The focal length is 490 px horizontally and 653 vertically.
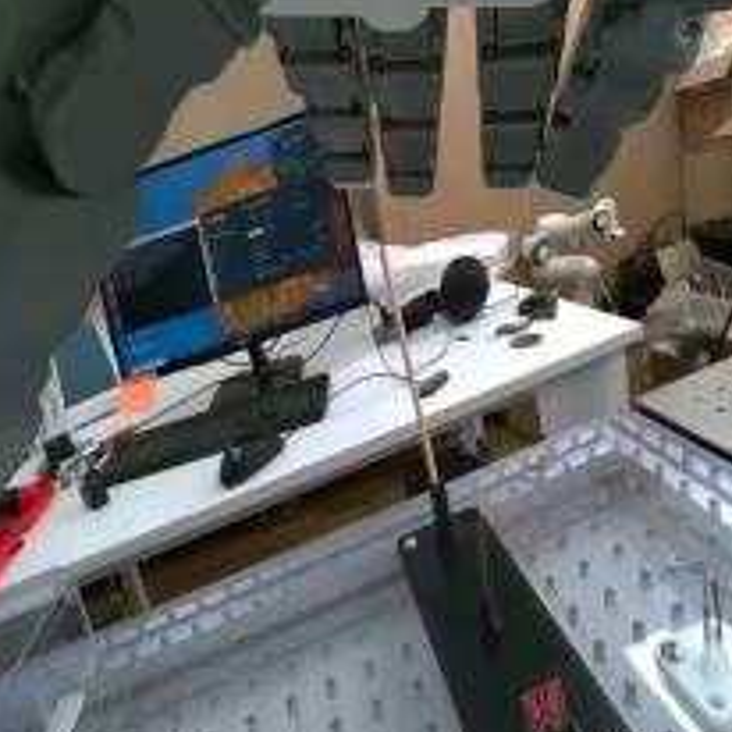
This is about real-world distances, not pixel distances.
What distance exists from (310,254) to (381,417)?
36.9cm

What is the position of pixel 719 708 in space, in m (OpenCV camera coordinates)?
(0.162, 0.118, 0.222)

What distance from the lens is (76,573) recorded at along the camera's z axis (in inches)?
26.04

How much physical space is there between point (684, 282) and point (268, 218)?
2198mm

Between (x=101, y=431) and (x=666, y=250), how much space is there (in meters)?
2.445

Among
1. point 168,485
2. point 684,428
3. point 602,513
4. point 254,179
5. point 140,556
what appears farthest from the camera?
point 254,179

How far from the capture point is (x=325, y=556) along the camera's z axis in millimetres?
406

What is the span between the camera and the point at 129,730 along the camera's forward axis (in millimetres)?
315

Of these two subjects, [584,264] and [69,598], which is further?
[584,264]

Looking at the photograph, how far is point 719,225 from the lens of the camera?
7.373ft

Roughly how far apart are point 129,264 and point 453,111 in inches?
79.81

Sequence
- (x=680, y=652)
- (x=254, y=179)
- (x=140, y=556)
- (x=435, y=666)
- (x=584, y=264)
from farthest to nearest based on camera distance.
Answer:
(x=584, y=264) > (x=254, y=179) > (x=140, y=556) > (x=435, y=666) > (x=680, y=652)

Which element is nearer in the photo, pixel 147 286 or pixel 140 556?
pixel 140 556

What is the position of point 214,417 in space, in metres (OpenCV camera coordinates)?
(-0.289, 0.074, 0.935)

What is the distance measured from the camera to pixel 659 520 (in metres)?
0.330

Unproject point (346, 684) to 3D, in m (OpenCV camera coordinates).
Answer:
(-0.012, 0.145, 0.296)

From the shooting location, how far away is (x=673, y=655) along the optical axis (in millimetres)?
243

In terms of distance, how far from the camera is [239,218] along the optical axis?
1.006 m

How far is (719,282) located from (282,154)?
2.196m

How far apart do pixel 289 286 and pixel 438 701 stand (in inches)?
32.28

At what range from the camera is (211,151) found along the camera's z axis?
3.268 feet

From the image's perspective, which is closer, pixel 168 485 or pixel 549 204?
pixel 168 485

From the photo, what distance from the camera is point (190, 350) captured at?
1029mm
